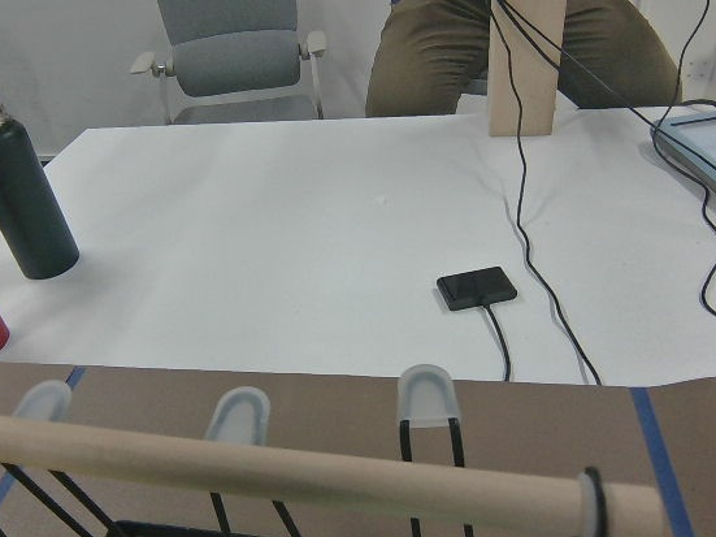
How far away does point (714, 472) sit from the point where this was shot?

Approximately 0.35 m.

What's the range from the camera to point (356, 463)?

Approximately 0.16 m.

In this image, which is closer: point (98, 492) or point (156, 260)?

Point (98, 492).

How far from the camera would you say point (403, 187) is?

Approximately 0.85 m.

Looking at this photo, is point (506, 78) or point (416, 91) farther from where the picture was taken?

Point (416, 91).

